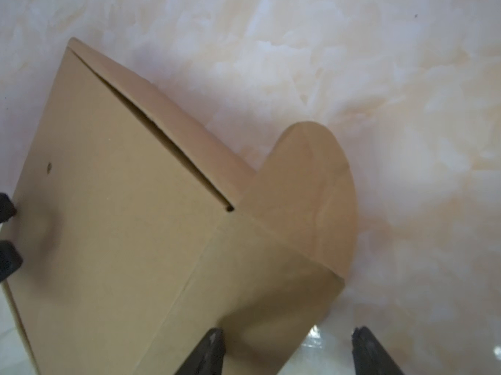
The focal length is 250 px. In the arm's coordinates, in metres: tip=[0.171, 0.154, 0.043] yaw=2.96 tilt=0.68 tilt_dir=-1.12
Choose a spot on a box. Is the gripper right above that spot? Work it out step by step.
Box: pixel (166, 242)
Spot straight below the gripper: (283, 342)
Error right in the picture ≈ -0.042 m
Error up in the picture ≈ 0.036 m
Picture right, in the arm's axes = (cos(yaw), sin(yaw)) = (cos(2.96), sin(2.96)) = (-0.984, 0.181)
Picture up, in the arm's axes = (-sin(yaw), cos(yaw)) = (-0.181, -0.984)
Move = error right × picture right + error up × picture up = -0.042 × (-0.984, 0.181) + 0.036 × (-0.181, -0.984) = (0.035, -0.043) m
Goal = tip + move = (0.171, 0.154) + (0.035, -0.043) = (0.206, 0.111) m
Length of the move = √(0.035² + (-0.043)²) = 0.055 m
Lined up (within 0.02 m)? 0.055 ≥ 0.02, so no
